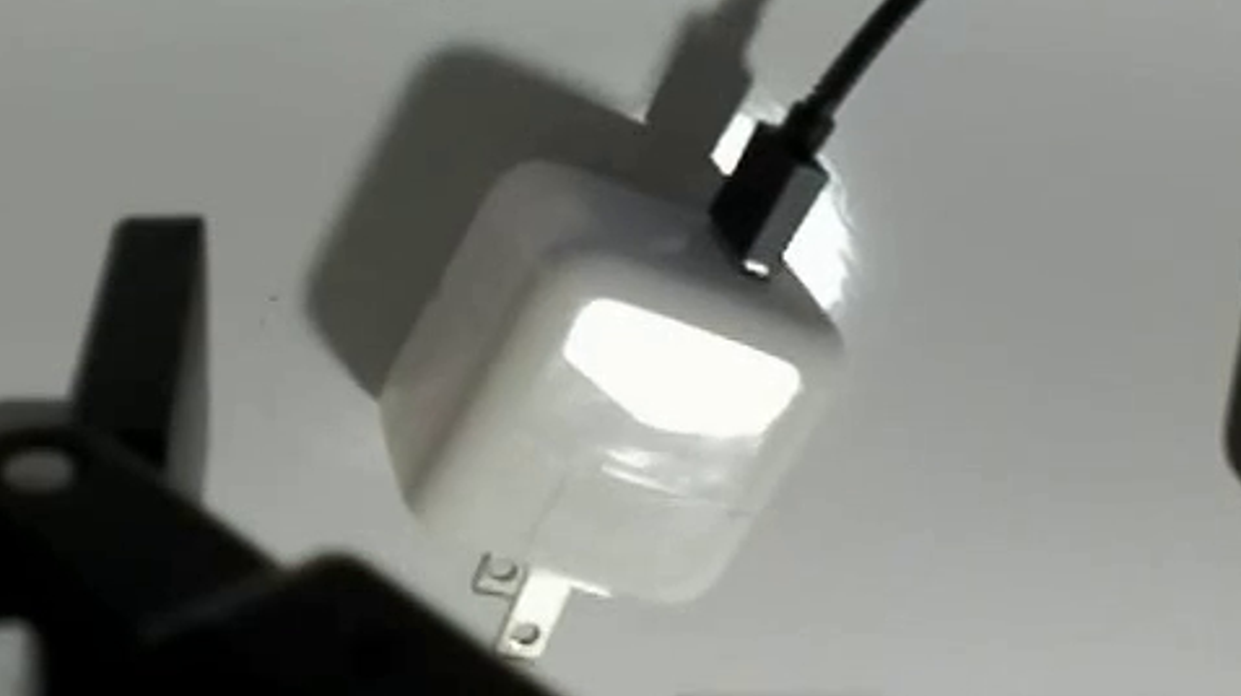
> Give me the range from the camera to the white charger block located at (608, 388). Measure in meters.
approx. 0.229 m
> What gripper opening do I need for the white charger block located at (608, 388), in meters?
approx. 0.049 m
